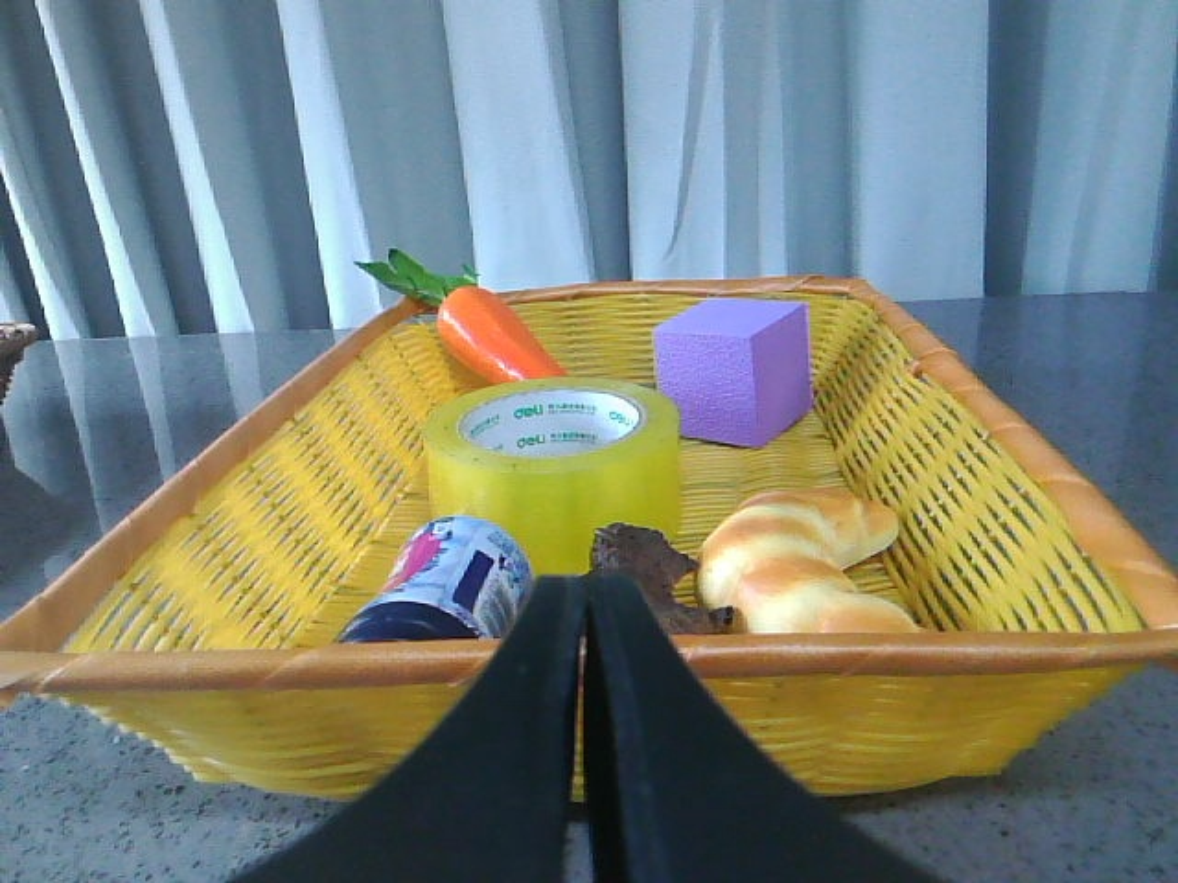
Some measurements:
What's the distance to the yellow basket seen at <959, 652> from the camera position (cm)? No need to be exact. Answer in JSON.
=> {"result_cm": 19}
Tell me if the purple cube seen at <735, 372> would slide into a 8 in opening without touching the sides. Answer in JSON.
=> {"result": true}
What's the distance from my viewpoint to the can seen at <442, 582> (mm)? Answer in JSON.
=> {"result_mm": 281}
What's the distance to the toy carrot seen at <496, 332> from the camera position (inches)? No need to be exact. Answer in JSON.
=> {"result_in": 20}
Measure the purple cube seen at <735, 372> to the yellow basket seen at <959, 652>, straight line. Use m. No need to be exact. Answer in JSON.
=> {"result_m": 0.27}
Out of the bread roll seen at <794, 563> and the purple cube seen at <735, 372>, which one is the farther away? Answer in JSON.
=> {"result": "purple cube"}
